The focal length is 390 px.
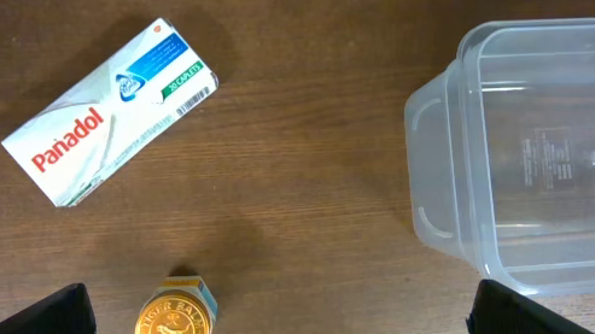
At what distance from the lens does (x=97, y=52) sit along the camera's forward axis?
0.843ft

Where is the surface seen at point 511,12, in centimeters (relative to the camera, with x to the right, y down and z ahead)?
(16.5, -11.9, 30.5)

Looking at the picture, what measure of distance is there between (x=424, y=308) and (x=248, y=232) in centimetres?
13.6

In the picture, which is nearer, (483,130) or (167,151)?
(483,130)

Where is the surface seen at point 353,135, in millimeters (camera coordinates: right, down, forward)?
(39, -22, 279)

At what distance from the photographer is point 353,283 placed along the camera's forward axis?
0.892 feet

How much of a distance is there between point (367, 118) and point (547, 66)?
0.440ft

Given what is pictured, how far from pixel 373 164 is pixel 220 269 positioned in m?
0.128

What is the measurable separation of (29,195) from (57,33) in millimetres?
109

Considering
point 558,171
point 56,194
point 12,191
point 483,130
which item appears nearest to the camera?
point 483,130

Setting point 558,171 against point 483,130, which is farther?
point 558,171

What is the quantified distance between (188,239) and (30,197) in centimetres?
10.4

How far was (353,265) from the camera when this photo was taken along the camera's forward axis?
0.273 metres

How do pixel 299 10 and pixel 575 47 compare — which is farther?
pixel 299 10

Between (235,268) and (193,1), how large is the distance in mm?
185

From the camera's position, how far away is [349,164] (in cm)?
27.7

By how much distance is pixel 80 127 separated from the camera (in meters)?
0.223

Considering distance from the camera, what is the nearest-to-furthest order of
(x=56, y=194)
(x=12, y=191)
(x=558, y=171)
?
(x=56, y=194)
(x=12, y=191)
(x=558, y=171)

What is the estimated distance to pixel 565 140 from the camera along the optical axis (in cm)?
30.4

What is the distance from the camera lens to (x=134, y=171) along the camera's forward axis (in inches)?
10.05

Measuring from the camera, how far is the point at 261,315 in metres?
0.261

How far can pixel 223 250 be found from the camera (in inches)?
10.26

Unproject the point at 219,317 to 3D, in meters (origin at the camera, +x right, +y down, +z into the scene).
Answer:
(-0.052, 0.100, 0.257)
